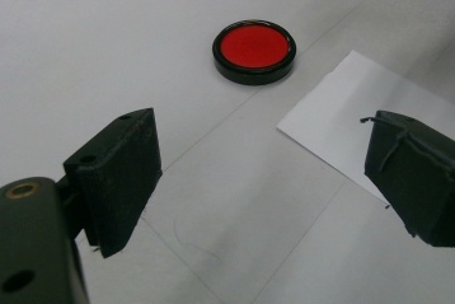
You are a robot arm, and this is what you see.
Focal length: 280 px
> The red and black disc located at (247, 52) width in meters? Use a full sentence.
The width across the red and black disc located at (247, 52) works out to 0.066m.
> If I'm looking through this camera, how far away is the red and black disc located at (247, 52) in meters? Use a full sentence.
Relative to the camera, the red and black disc located at (247, 52) sits at a depth of 0.223m.
